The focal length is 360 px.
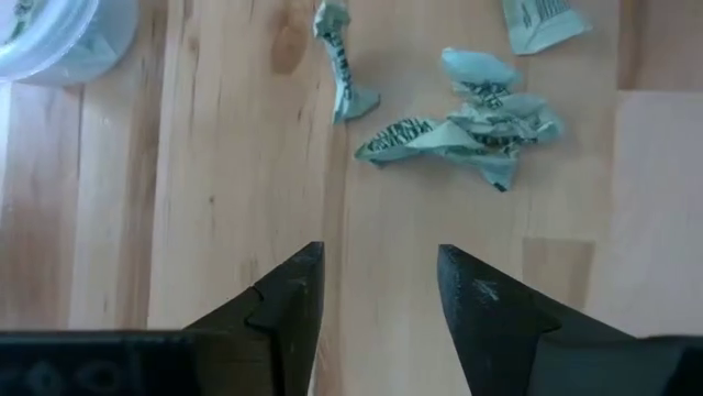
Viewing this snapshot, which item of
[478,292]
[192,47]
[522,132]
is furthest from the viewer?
[192,47]

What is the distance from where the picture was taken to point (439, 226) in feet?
0.547

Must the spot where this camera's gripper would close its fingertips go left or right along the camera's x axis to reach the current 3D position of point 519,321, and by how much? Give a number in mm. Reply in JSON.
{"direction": "right", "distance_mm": 20}

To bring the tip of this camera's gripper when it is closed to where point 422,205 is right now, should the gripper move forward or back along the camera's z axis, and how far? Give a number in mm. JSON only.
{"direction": "forward", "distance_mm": 58}

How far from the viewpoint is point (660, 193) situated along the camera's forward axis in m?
0.157

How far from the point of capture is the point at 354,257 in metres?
0.171

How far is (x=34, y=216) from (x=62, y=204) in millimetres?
17

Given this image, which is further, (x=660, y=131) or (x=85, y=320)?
(x=85, y=320)

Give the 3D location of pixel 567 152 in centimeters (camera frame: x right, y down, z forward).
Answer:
(9.8, -2.2, 16.2)

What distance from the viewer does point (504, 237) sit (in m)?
0.164

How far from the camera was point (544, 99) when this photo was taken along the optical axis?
0.536 ft

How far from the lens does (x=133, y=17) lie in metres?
0.184

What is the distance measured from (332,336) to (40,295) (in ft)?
0.517

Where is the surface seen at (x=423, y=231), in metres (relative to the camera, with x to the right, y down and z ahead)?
(0.033, 0.014, 0.167)

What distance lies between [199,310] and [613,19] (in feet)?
0.791

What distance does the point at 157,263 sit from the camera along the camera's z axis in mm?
181

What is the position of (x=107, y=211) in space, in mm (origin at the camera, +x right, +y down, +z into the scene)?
(-129, 5, 184)

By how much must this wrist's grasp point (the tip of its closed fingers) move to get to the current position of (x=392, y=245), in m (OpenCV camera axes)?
(0.008, 0.002, 0.059)

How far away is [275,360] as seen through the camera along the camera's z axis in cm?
6.0

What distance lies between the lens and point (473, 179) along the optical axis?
166mm

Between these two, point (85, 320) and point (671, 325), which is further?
point (85, 320)

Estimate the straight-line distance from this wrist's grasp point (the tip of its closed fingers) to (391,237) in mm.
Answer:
60

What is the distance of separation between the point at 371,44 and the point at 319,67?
0.092 feet

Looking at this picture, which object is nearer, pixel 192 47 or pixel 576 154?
pixel 576 154

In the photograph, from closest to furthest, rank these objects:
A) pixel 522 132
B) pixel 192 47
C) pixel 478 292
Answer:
1. pixel 478 292
2. pixel 522 132
3. pixel 192 47

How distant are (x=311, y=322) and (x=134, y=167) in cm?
14.9

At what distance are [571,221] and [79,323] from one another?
0.250 meters
